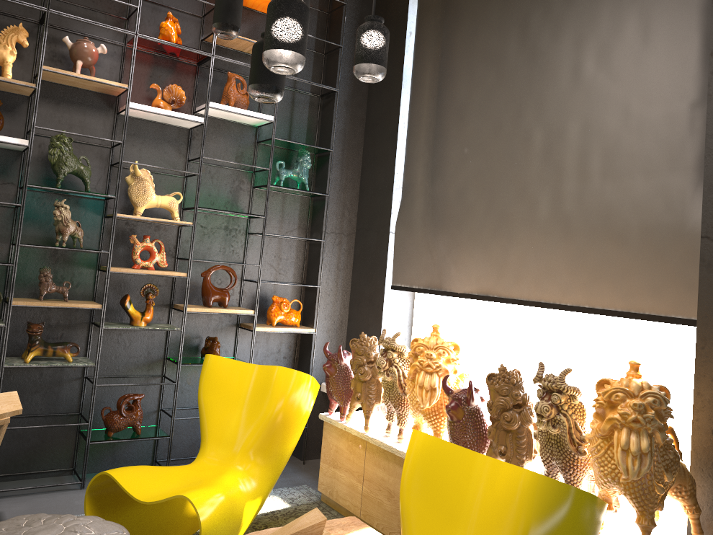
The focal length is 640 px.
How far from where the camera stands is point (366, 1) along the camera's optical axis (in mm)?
4885

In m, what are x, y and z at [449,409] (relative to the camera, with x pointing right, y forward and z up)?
(0.42, 2.91, -0.64)

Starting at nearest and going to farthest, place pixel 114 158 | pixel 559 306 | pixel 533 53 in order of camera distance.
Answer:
pixel 559 306 < pixel 533 53 < pixel 114 158

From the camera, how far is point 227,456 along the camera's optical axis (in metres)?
3.25

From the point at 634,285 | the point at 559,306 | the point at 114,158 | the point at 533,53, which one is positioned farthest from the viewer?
the point at 114,158

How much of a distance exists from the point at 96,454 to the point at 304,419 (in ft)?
5.27

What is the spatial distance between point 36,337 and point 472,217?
2651mm

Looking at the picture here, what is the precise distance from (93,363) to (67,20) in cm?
211

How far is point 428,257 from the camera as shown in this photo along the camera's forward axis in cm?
420

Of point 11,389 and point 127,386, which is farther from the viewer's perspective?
point 127,386

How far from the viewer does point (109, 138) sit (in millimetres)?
4047

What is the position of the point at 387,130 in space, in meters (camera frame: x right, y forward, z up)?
(0.23, 4.69, 1.02)

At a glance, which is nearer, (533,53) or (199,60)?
(533,53)

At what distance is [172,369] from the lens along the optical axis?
4365 mm

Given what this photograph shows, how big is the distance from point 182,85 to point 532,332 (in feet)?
9.20

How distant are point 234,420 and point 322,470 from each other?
33.4 inches

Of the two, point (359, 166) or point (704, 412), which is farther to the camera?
point (359, 166)

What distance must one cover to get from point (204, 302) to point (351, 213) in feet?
4.29

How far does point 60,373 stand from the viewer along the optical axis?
3.97 meters

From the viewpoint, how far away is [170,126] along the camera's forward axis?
4263 millimetres

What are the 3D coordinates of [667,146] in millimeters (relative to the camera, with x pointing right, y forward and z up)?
(1423, 2884, 556)

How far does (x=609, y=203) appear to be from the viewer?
10.2 feet

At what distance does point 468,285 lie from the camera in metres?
3.87
